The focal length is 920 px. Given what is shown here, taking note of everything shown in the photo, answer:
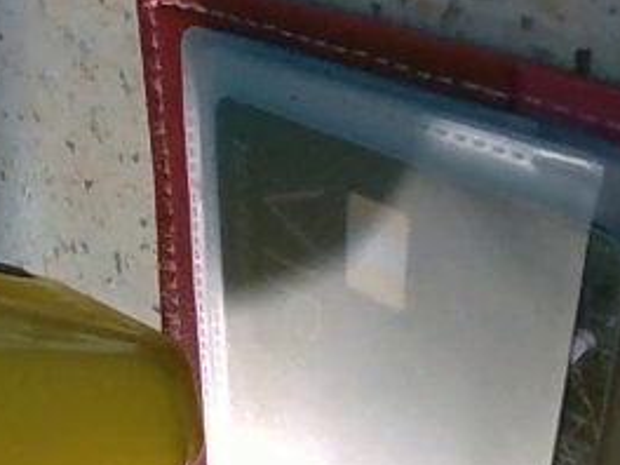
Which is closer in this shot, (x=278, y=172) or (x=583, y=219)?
(x=583, y=219)

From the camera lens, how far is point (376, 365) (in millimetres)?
100

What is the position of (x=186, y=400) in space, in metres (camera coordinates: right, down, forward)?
(-0.014, 0.019, 0.106)

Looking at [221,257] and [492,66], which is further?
[221,257]

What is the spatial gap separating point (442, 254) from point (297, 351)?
0.098ft

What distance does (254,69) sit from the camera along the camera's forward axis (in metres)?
0.102

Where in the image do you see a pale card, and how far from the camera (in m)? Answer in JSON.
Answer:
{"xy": [381, 362], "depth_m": 0.099}

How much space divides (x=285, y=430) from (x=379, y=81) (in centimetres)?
4.9

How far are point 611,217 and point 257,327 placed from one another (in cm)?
5.5

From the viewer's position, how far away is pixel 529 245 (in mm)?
79

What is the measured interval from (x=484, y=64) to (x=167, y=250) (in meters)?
0.064

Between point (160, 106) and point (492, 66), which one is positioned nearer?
point (492, 66)

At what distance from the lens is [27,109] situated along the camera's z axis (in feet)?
0.578

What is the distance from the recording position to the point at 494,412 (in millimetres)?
88

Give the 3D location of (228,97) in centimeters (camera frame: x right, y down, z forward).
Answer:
(-0.9, -1.5, 10.7)

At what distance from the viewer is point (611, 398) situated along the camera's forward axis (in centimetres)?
7.7

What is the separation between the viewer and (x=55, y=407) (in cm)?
9.5

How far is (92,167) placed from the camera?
163 mm
